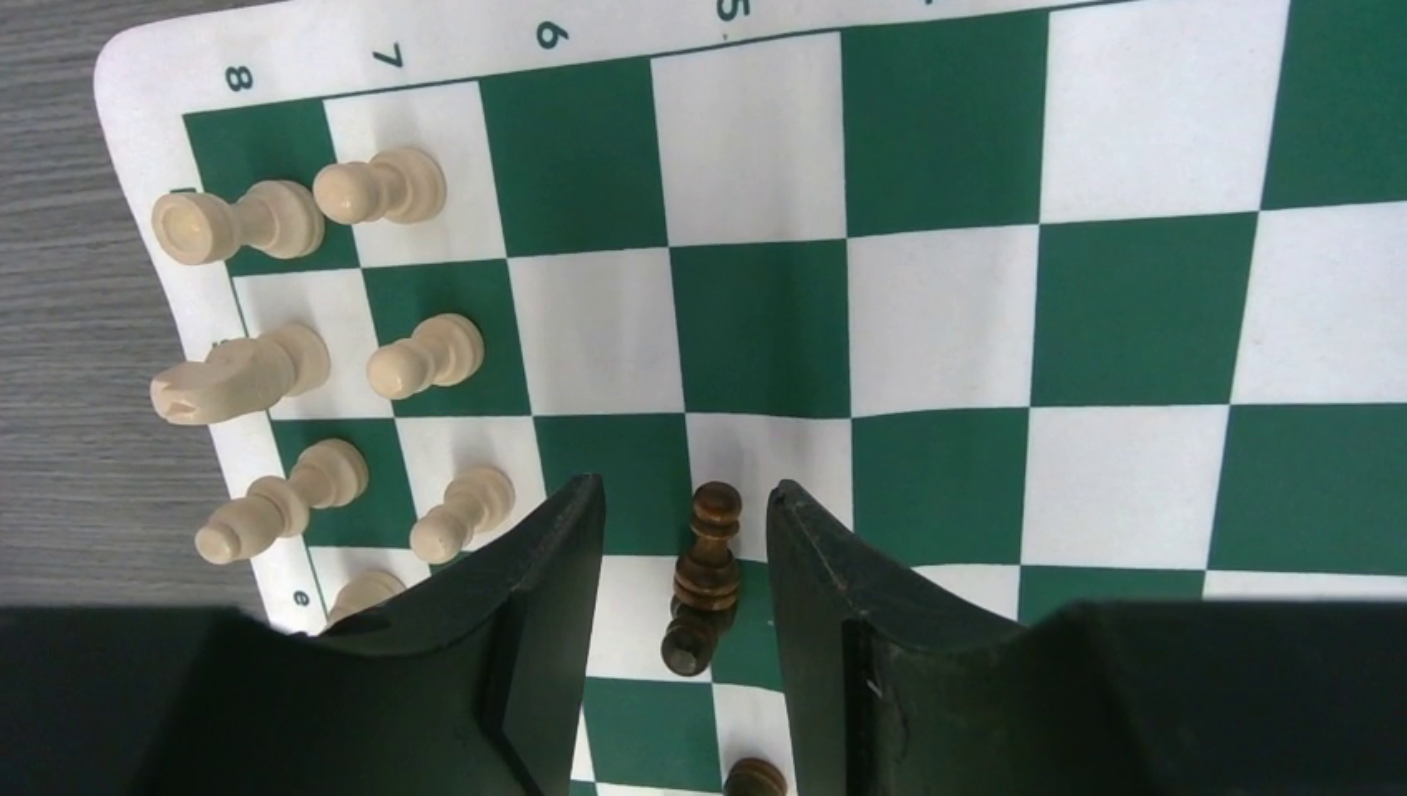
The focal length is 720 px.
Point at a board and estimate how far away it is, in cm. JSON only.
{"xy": [944, 257], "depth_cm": 14.2}
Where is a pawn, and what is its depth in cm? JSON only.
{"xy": [477, 506], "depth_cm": 16.8}
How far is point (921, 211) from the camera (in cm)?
14.0
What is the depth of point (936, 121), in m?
0.14
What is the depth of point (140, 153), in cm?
16.8
